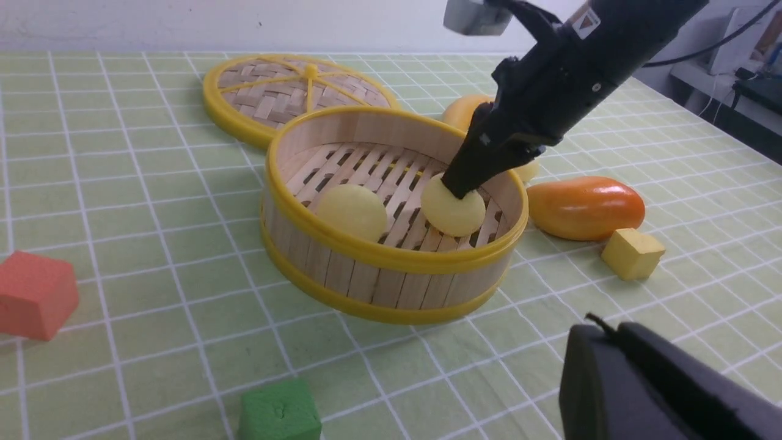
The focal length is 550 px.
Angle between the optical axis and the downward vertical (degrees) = 55
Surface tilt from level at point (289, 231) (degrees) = 87
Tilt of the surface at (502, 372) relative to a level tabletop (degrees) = 0
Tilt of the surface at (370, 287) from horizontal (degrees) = 88
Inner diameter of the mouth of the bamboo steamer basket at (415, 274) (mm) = 207
